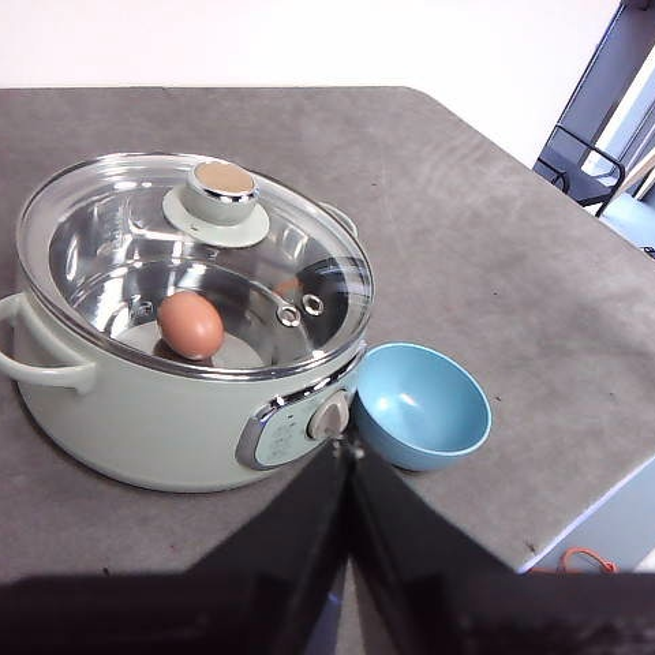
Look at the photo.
Question: Would lifting the lid straight up in the picture leave it on the left side of the image?
(A) no
(B) yes
Answer: (B)

Question: If the image were rotated by two quarter turns, would the lid sit on the left or right?
(A) left
(B) right
Answer: (B)

Question: Which half of the frame is the worse place to drop a tool that must not touch the egg near column 190, row 321, left or right?
(A) right
(B) left
Answer: (B)

Question: Sideways bump of the egg near column 190, row 321 with the gripper: trailing edge is left or right, camera view?
(A) left
(B) right
Answer: (B)

